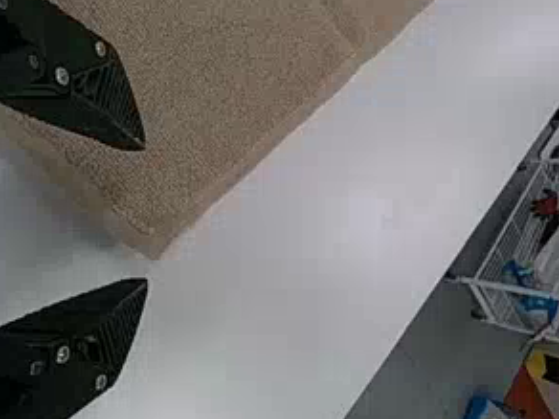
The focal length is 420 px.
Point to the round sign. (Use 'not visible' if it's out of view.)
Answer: not visible
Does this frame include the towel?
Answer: yes
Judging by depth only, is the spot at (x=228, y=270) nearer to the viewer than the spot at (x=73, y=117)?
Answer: no
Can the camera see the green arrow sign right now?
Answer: no
